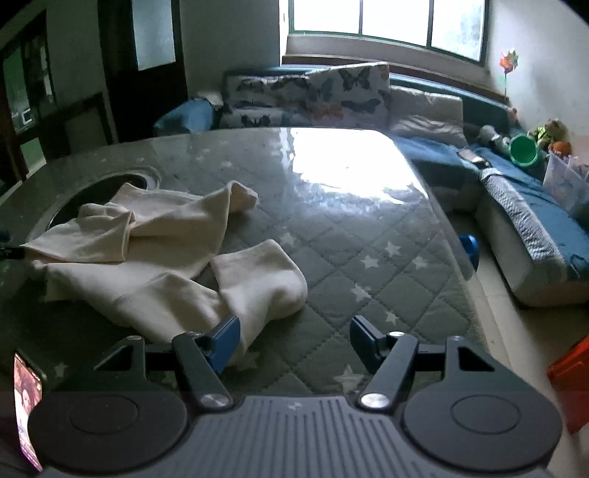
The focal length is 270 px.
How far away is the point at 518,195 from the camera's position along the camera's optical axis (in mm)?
1070

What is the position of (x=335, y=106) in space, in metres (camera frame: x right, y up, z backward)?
(0.276, 1.005, -1.636)

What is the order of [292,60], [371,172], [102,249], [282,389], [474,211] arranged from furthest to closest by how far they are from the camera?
[292,60], [474,211], [371,172], [102,249], [282,389]

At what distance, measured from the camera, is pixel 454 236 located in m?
0.351

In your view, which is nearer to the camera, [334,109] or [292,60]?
[334,109]

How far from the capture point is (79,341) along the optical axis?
22.3 centimetres

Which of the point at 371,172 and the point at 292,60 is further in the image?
the point at 292,60

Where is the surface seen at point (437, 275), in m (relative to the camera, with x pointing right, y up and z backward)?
(0.170, -0.024, -0.295)

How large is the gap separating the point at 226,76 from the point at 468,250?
6.512 feet

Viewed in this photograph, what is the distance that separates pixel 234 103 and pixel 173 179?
4.939ft

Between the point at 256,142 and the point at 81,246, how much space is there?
43.0 centimetres

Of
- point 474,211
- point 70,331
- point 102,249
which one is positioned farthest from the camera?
point 474,211

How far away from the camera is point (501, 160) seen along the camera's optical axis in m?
1.381

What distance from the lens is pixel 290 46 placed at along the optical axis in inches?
79.44

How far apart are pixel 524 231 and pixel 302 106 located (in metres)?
1.530

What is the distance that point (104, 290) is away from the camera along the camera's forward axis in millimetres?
237

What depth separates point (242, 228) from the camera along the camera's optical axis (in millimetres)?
357

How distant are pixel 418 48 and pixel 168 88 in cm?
237.9

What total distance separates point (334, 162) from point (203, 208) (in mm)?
280

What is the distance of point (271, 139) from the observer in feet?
1.947

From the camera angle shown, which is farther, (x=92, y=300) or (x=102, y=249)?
(x=102, y=249)

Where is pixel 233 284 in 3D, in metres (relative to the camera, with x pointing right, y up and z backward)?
(-0.060, -0.028, -0.268)

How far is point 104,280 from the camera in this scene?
0.816ft
